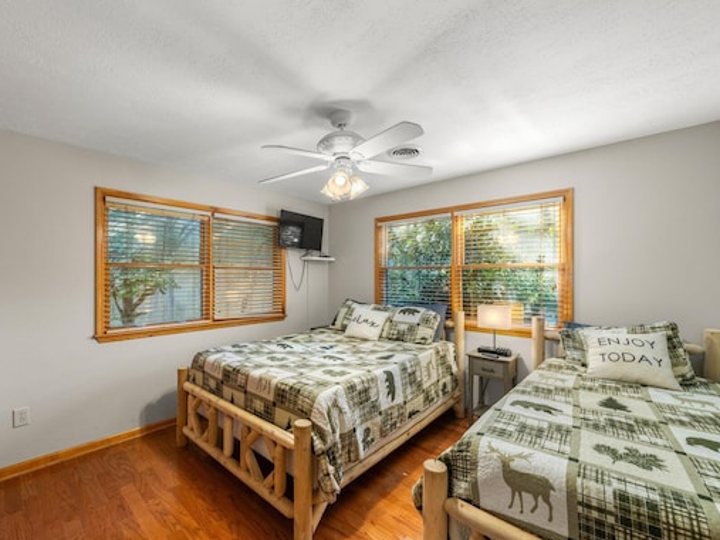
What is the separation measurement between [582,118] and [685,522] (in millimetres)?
2244

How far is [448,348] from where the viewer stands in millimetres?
3279

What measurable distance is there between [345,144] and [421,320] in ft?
6.12

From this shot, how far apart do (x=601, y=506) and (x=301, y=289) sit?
3573 mm

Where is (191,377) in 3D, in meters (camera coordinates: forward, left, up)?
(2.54, 1.34, -0.85)

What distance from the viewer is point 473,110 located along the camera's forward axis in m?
2.24

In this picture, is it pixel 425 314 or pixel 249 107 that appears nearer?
pixel 249 107

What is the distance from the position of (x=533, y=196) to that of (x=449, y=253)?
0.90m

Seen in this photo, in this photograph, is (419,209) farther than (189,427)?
Yes

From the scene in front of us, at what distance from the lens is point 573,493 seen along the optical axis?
1181 mm

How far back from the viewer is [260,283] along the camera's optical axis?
3.88 metres

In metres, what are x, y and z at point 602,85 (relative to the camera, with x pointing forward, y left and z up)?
(2.04, -1.28, 0.99)

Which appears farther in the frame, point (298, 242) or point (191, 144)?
point (298, 242)

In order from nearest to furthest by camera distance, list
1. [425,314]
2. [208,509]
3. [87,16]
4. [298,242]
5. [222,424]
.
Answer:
[87,16]
[208,509]
[222,424]
[425,314]
[298,242]

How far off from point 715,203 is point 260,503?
11.7 ft

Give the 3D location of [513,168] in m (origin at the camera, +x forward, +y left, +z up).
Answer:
(3.36, -1.38, 0.93)

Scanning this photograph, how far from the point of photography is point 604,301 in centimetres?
295

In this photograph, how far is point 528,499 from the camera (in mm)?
1237

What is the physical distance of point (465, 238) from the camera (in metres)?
3.63

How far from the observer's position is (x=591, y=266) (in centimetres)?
301

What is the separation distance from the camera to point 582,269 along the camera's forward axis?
3.04 metres

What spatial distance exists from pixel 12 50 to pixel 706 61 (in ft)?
10.8

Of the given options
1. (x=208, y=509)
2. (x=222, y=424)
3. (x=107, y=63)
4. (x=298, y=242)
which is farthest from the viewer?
(x=298, y=242)
